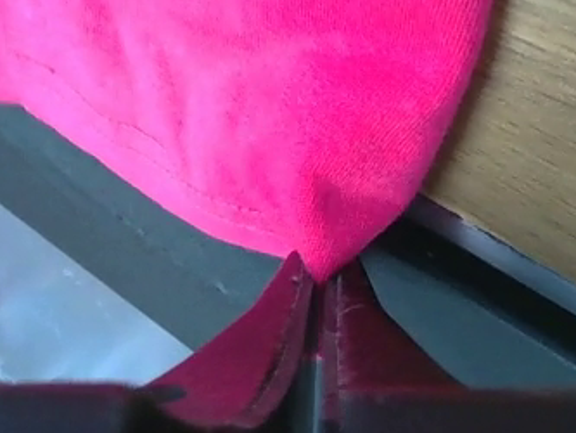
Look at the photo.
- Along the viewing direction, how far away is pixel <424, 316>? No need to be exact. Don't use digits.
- one hundred sixty millimetres
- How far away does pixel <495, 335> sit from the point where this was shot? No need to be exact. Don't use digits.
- one hundred forty-six millimetres
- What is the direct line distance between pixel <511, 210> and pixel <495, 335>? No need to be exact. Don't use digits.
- thirty-seven millimetres
